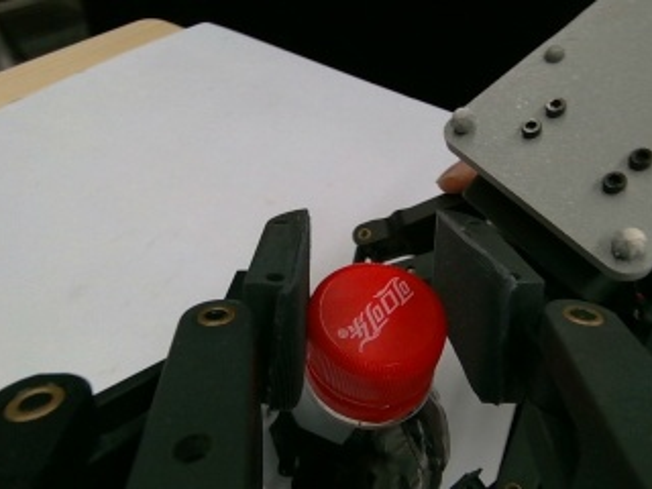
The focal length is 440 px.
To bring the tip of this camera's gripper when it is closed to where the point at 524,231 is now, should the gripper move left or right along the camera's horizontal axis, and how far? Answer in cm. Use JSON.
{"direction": "right", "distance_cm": 3.8}

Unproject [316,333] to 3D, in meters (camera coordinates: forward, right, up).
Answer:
(0.101, -0.002, -0.020)

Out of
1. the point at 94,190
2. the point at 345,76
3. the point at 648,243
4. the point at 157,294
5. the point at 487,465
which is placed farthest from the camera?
the point at 345,76

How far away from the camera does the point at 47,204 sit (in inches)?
13.47

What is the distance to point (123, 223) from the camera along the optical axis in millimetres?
338

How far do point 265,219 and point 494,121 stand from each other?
0.267 meters

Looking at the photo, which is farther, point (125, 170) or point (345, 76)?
point (345, 76)

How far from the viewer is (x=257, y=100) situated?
46.9 centimetres

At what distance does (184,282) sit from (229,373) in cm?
26.1

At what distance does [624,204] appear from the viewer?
9.1 cm

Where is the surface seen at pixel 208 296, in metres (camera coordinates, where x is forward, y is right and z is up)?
(0.303, -0.079, -0.035)

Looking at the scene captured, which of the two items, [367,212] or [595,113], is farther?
[367,212]

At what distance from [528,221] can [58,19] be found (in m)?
1.990

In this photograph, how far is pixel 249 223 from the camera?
1.156 feet

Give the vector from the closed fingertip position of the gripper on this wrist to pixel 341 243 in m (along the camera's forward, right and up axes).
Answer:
(0.237, -0.002, 0.003)

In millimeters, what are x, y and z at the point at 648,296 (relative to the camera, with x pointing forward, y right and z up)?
(124, 94, -15)

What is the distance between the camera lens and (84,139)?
396mm

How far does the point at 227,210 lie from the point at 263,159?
0.072 meters

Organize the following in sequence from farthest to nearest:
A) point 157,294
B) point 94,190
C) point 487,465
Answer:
point 94,190
point 157,294
point 487,465

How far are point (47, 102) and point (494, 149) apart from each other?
455 millimetres

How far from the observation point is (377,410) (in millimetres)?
103

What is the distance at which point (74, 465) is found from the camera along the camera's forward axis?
0.057 metres

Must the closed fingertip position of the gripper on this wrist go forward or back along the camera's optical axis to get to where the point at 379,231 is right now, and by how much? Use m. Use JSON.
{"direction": "forward", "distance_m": 0.064}

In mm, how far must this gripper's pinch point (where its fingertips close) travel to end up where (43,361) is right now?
243

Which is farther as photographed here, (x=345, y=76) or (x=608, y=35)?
(x=345, y=76)

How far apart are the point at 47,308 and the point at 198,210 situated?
12.3 centimetres

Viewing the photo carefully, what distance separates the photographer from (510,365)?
0.078 metres
